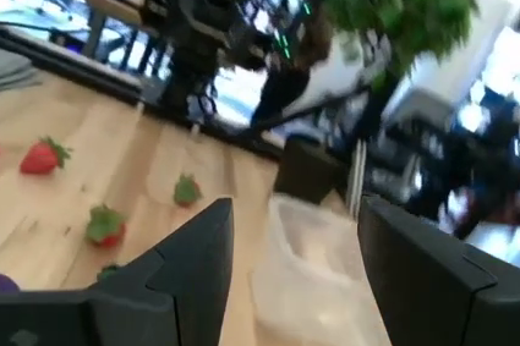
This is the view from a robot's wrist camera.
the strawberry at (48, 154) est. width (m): 0.031
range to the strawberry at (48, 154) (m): 0.408
